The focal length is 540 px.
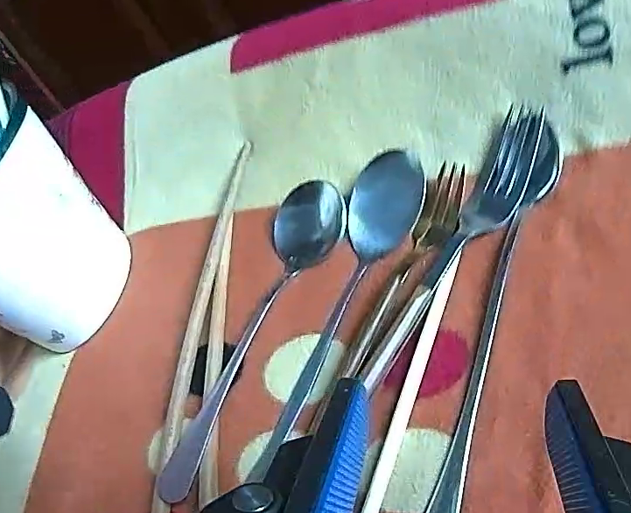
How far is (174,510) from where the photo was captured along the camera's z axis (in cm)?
20.9

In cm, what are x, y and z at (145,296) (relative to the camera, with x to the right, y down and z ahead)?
(-9.9, 2.2, 30.1)

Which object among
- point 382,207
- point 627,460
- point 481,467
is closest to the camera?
point 627,460

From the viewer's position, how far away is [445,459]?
0.17 m

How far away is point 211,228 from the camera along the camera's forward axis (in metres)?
0.30

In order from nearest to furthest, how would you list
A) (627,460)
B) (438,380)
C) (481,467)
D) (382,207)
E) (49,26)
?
(627,460)
(481,467)
(438,380)
(382,207)
(49,26)

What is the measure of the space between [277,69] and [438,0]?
9.5 cm

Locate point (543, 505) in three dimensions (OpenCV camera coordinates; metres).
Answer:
(0.068, 0.079, 0.146)

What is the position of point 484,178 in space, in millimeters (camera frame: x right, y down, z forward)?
(73, -35, 227)

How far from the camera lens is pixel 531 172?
21.4cm

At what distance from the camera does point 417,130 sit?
252mm

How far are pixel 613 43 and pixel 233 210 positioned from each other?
211mm

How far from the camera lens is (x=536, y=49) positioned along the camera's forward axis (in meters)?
0.22

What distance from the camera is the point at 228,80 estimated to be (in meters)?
0.30

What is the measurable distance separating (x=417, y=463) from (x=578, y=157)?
0.14m

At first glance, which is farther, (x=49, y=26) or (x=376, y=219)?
(x=49, y=26)

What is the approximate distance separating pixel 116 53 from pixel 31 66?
0.22m

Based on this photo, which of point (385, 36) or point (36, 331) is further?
point (36, 331)

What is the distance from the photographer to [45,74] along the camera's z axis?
92.3 cm

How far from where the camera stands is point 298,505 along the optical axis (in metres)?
0.08

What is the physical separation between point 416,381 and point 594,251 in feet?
0.28

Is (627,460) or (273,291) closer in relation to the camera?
(627,460)

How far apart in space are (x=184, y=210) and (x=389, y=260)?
0.15m
